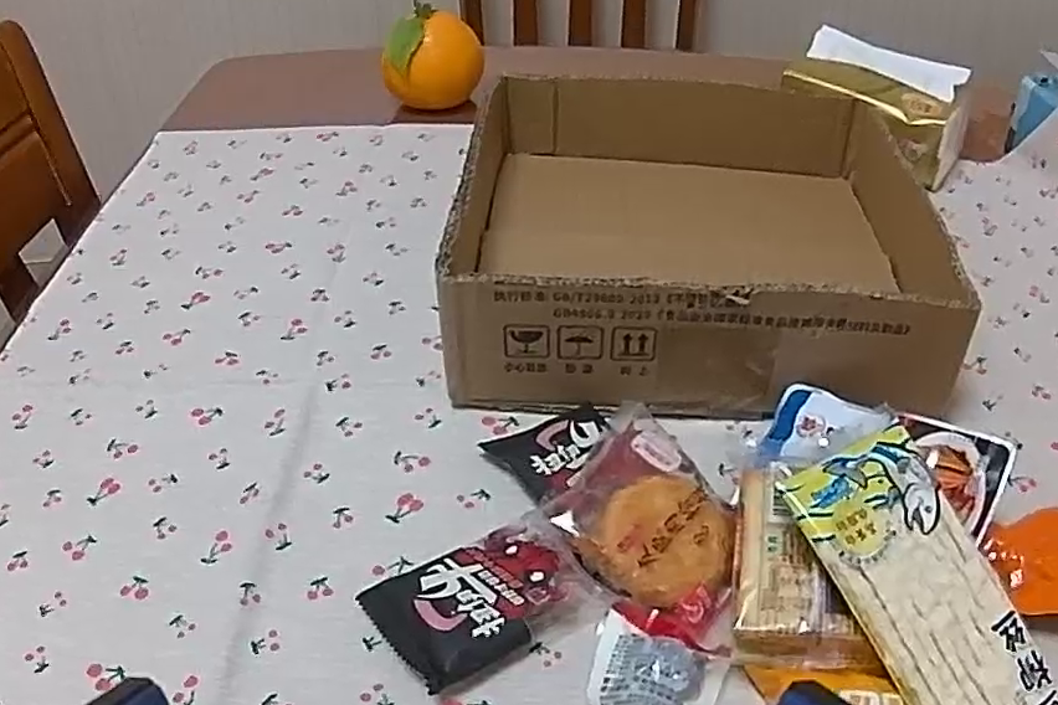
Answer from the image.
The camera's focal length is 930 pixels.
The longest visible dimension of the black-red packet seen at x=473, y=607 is 83mm.
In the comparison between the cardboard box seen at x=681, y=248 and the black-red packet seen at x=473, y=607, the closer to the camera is the black-red packet.
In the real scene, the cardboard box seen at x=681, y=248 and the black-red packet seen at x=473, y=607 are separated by 282mm, point to point.
